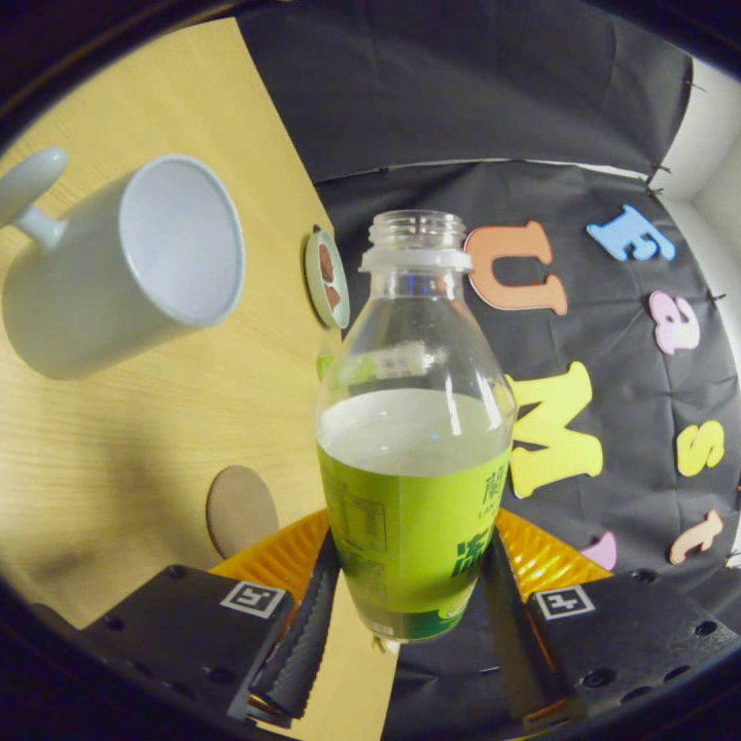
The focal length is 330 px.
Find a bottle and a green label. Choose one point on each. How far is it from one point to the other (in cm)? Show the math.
Bottle: at (414, 397), depth ≈ 8.3 cm
Green label: at (410, 521), depth ≈ 8.3 cm
Gap in the image plane ≈ 4.0 cm
Depth gap = 8.3 − 8.3 = 0.0 cm
Total distance = √(gap in the image plane² + depth gap²) = √(4.0² + 0.0²) = 4.0 cm
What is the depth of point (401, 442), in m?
0.081
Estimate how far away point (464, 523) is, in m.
0.088
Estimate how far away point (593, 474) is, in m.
0.749
